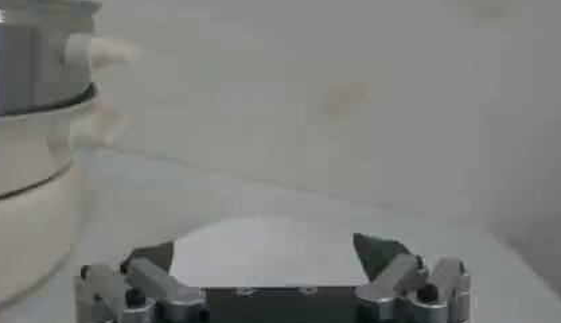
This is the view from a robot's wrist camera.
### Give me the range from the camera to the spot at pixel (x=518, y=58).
23.6 inches

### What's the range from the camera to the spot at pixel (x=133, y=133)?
25.4 inches

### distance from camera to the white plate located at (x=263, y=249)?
17.7 inches

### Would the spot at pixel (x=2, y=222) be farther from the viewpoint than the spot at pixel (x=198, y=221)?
no

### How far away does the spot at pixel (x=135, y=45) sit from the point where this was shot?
24.3 inches

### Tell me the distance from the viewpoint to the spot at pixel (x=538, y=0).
22.8 inches

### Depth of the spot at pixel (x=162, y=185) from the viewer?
22.4 inches

